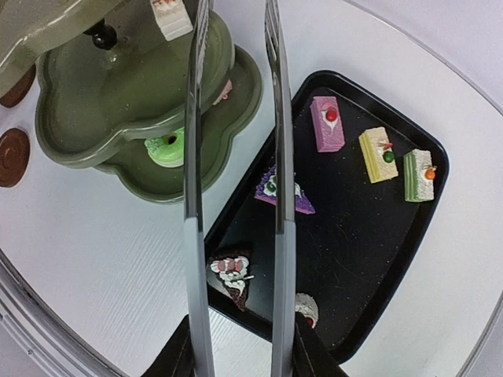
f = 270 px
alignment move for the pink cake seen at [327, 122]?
4.0 in right and 0.9 in up

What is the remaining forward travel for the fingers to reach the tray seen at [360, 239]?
About 7.8 in

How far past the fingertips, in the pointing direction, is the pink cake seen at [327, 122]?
About 9.8 in

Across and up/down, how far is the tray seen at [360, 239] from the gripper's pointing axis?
5.9 in right and 4.5 in down

